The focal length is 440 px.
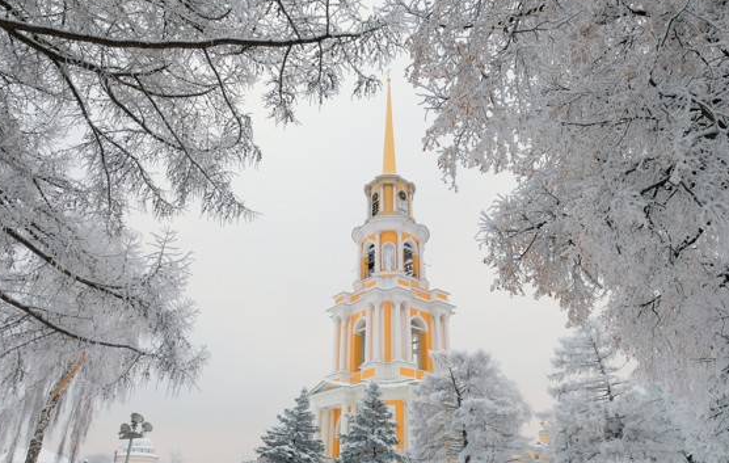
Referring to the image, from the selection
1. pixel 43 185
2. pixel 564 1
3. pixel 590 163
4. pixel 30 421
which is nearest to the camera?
pixel 564 1

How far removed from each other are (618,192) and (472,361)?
23783 mm

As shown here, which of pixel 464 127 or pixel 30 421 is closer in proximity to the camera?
pixel 464 127

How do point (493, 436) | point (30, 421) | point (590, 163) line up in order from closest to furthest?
point (590, 163), point (30, 421), point (493, 436)

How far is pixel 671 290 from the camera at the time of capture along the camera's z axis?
5.58 metres

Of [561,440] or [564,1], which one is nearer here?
[564,1]

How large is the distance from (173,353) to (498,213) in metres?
4.50

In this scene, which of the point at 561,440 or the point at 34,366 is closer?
the point at 34,366

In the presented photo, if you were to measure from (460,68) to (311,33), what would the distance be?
1.32 m

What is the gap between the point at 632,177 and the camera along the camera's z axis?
157 inches

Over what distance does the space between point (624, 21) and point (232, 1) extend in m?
3.38

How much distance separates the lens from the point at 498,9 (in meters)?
3.41

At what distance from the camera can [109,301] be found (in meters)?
5.20

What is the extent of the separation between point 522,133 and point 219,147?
11.1ft

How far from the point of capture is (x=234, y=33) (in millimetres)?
4061

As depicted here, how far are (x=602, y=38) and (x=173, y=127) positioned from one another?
4.52m

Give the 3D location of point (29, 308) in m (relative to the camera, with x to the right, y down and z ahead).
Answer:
(-3.62, 0.88, 5.09)

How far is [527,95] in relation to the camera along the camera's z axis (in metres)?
3.76

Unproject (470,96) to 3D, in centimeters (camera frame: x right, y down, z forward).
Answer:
(90, -110, 369)

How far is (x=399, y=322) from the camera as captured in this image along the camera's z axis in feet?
110

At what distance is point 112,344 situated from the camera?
5.32 m

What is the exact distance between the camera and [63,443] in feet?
42.0

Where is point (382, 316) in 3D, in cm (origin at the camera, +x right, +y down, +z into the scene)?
(157, 675, 3360)
